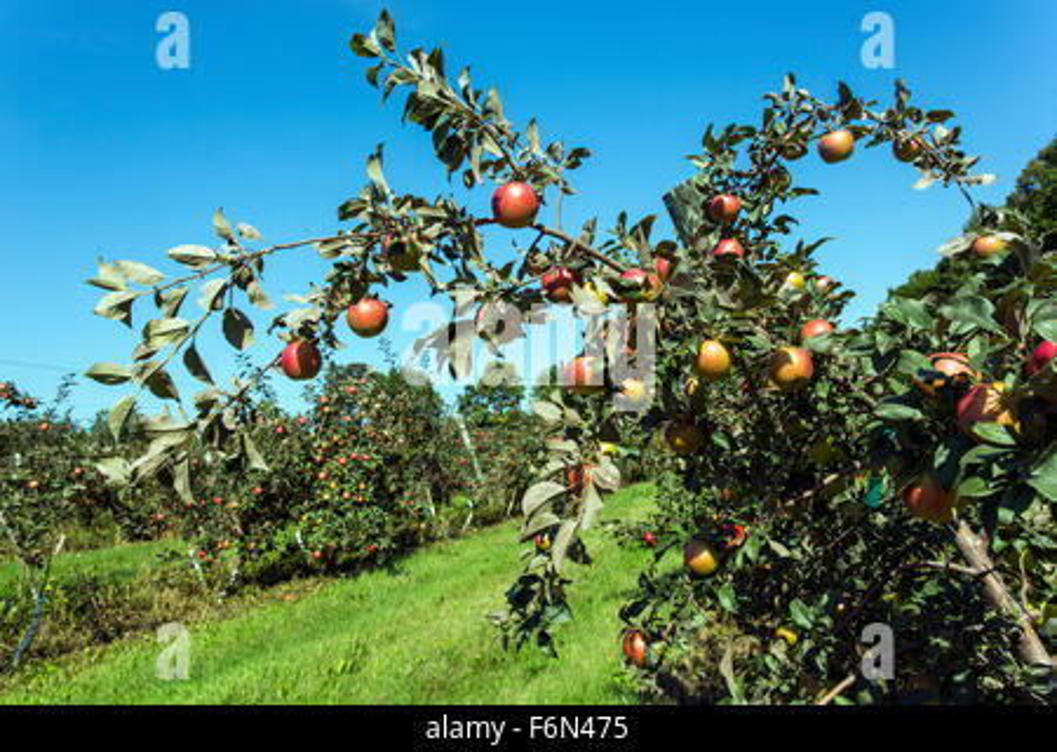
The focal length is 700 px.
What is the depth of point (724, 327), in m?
1.175
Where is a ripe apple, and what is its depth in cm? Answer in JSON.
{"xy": [950, 370], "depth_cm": 95.7}
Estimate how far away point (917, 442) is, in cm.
99.1
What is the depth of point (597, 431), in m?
1.215
